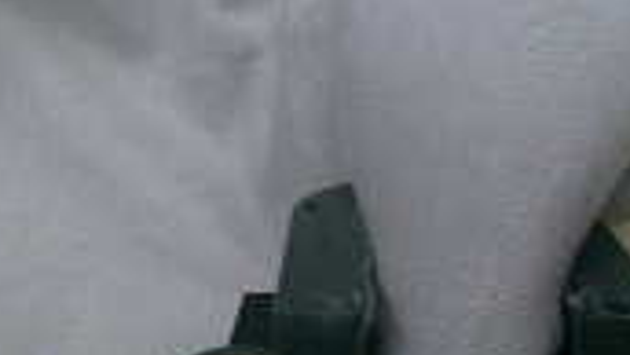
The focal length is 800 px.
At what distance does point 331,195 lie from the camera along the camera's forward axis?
0.310 feet

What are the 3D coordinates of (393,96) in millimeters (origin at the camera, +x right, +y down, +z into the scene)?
(9, -9, 89)

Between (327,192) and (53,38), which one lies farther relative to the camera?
(53,38)

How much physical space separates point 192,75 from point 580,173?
0.103m

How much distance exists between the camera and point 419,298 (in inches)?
3.17

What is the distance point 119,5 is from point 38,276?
57mm

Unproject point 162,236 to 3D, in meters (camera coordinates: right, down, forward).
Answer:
(-0.027, 0.011, 0.146)

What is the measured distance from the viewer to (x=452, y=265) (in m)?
0.079

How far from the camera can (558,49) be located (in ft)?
0.263

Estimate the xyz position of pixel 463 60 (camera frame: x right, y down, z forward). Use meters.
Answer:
(0.016, -0.012, 0.085)

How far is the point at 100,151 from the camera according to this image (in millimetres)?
164

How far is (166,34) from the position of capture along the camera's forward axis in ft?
0.545

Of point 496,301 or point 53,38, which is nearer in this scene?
point 496,301

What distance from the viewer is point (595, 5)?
8.1 centimetres

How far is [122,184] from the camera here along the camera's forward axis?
0.521ft

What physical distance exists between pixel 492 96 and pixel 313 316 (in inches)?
1.15

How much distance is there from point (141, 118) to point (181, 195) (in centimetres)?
2.3

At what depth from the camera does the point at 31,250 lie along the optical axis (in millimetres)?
153

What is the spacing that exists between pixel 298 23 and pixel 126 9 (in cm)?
6.8
